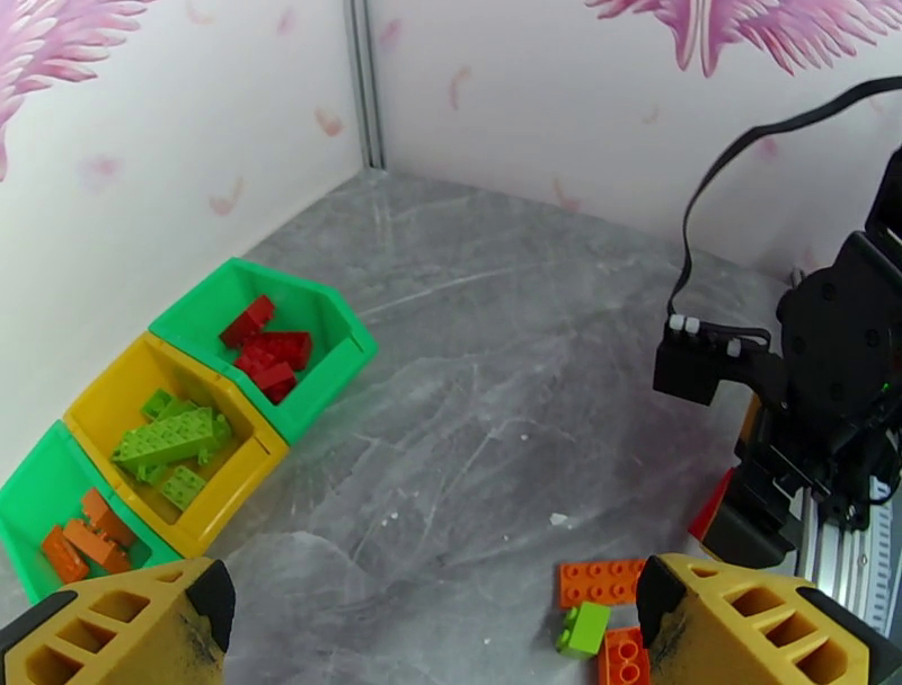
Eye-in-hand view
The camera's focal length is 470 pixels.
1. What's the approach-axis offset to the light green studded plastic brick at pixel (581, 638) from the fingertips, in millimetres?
71 mm
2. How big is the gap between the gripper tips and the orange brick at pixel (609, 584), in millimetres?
240 mm
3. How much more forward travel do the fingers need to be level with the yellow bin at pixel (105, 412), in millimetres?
227 mm
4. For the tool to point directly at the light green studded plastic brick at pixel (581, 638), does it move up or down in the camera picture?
down
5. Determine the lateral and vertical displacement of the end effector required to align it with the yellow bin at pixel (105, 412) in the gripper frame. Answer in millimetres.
303 mm left; 119 mm down
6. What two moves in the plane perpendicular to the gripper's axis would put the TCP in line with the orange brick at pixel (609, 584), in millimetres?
114 mm right; 177 mm down
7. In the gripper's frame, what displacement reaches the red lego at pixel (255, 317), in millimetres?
171 mm left; 75 mm down; 333 mm forward
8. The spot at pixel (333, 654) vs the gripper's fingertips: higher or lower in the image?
lower
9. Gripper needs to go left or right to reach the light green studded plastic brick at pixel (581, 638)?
right
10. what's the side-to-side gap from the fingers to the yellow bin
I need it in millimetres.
303 mm left
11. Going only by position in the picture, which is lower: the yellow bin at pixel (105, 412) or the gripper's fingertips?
the gripper's fingertips
